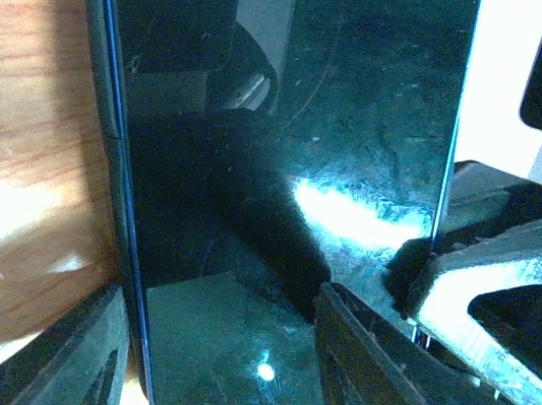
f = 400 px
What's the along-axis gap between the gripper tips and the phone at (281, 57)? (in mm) Close to 7 mm.
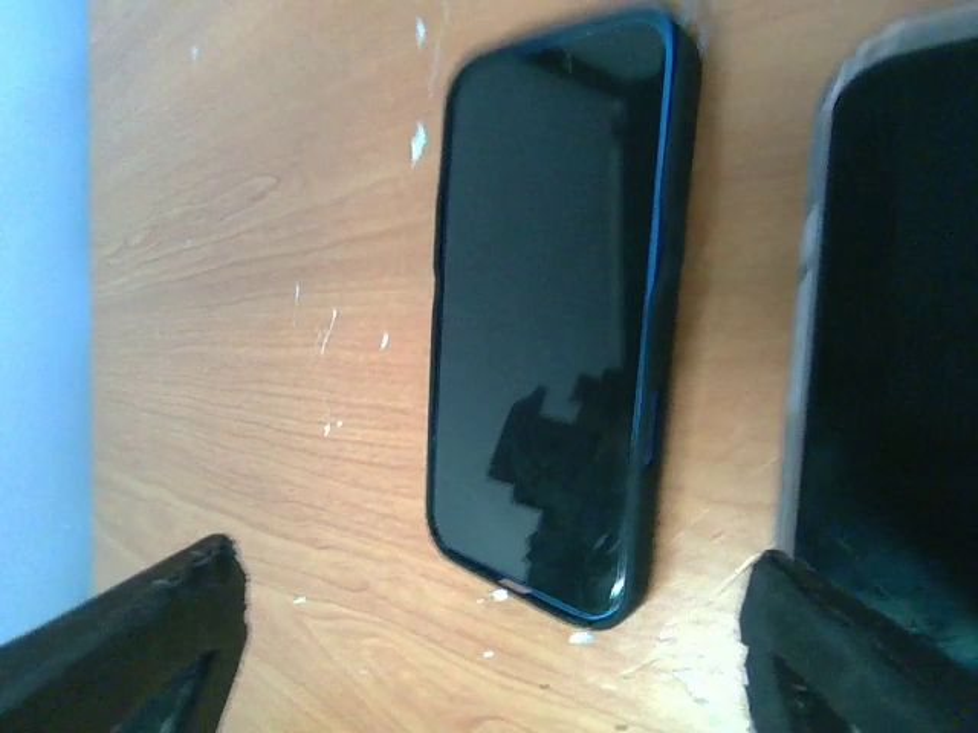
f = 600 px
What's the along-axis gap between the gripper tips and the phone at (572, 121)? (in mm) Close to 94 mm.
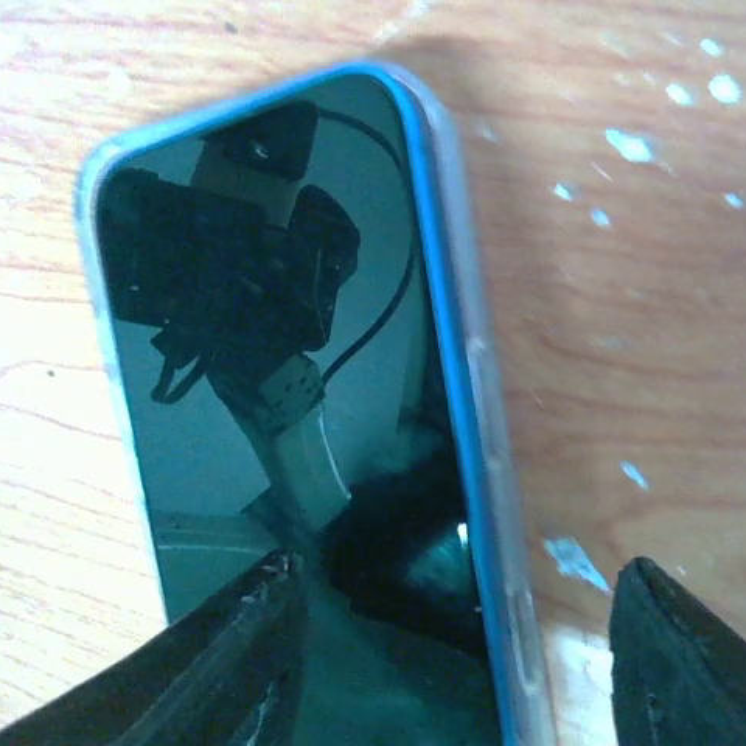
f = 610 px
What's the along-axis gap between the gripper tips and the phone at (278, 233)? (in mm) Close to 31 mm.
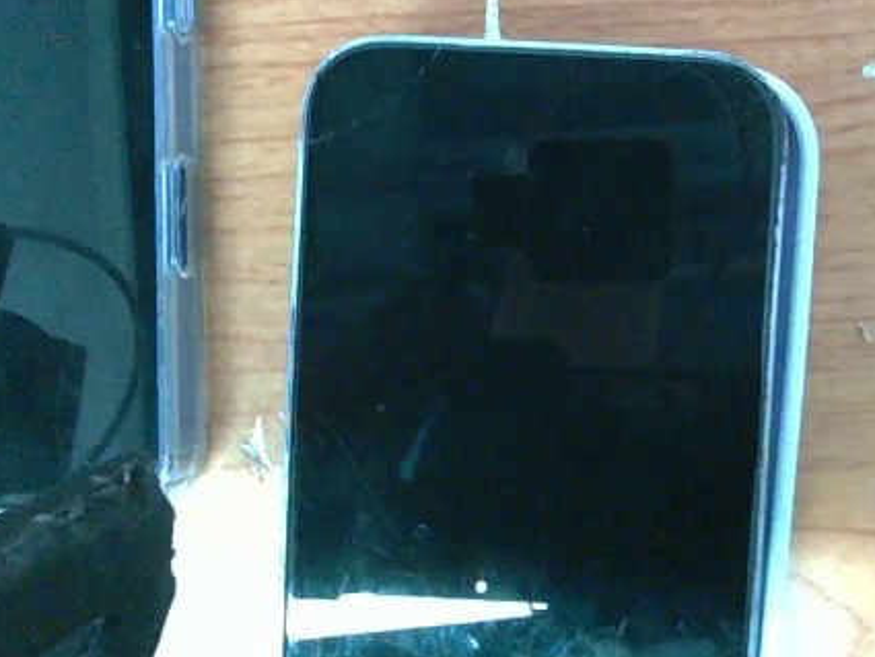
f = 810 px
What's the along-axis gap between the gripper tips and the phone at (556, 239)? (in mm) Close to 31 mm.
